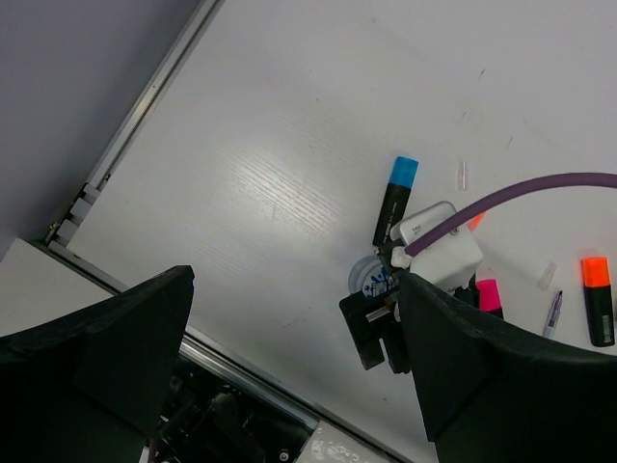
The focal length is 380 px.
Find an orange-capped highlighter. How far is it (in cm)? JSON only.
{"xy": [596, 277], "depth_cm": 43.4}
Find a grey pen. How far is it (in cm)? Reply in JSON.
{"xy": [555, 308], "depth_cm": 44.5}
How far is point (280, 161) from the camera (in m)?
0.43
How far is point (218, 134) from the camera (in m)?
0.43
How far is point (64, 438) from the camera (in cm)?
7.4
